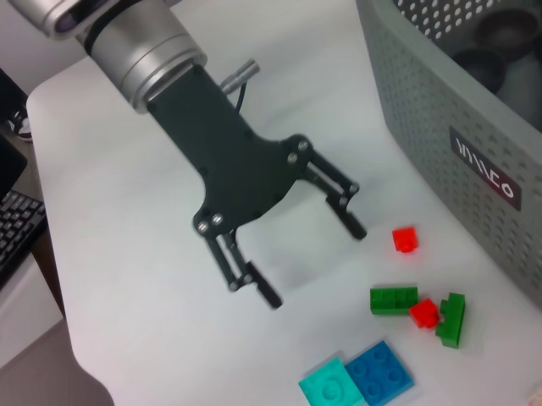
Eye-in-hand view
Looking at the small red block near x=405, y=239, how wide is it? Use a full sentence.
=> Width-wise, the small red block near x=405, y=239 comes in at 1.5 cm.
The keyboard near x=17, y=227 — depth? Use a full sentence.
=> The estimated depth of the keyboard near x=17, y=227 from the camera is 78.1 cm.
